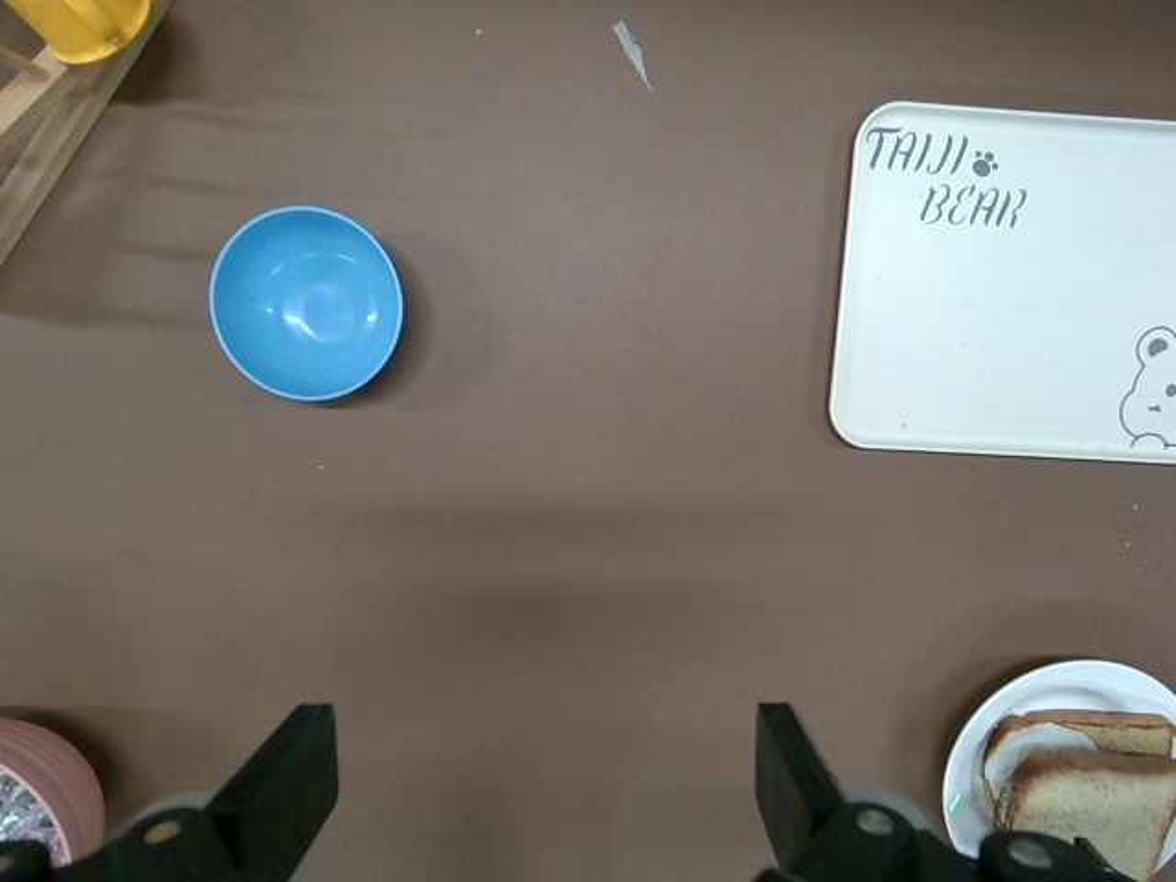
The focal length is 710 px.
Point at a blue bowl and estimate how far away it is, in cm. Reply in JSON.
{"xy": [304, 293], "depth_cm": 53.2}
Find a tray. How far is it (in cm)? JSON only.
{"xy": [1006, 322], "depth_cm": 56.5}
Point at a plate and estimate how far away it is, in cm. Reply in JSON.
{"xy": [1085, 684], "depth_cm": 58.3}
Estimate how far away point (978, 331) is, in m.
0.565
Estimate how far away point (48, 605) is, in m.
0.569
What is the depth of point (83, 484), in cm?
55.7
